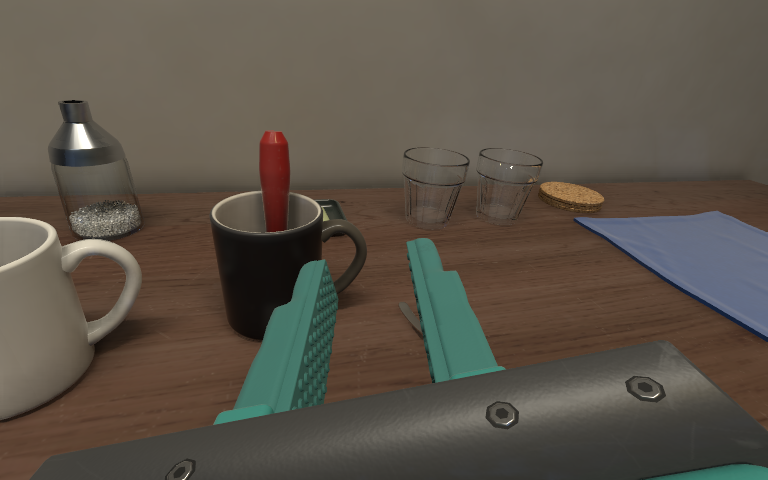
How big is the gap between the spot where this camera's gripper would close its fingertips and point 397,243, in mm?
297

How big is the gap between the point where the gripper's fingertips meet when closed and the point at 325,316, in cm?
3.1

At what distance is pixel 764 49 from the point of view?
2.367ft

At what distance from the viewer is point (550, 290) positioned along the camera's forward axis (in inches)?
15.19

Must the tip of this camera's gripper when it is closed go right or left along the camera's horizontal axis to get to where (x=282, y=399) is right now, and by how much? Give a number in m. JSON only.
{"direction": "left", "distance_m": 0.018}

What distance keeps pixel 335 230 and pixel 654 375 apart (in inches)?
9.62

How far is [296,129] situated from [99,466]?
0.526 meters

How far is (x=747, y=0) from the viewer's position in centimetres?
65.9

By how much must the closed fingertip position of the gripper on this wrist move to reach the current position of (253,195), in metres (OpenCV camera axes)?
(-0.100, -0.049, 0.149)

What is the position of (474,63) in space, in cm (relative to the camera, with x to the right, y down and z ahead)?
(13.9, -27.1, 57.2)

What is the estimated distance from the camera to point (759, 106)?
79.0cm

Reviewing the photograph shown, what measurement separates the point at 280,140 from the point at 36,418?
0.226 metres

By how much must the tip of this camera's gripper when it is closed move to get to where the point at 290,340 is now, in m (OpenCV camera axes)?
(-0.021, 0.015, -0.048)

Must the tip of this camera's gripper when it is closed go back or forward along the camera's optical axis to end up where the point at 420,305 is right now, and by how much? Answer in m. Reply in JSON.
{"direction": "back", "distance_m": 0.046}

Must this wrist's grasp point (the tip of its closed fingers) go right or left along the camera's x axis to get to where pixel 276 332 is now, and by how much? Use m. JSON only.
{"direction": "left", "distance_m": 0.026}

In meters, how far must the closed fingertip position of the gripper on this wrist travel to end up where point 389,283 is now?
0.222

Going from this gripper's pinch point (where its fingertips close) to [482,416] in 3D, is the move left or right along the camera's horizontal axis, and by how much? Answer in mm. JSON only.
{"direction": "right", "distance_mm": 20}

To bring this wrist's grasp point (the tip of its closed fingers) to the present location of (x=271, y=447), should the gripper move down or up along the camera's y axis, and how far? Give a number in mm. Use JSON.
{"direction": "down", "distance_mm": 20}

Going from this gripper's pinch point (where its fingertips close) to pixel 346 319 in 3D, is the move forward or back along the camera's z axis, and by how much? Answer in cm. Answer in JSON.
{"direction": "forward", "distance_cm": 16.7}

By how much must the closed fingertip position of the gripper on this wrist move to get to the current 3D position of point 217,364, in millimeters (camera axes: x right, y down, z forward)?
(-113, 76, 113)
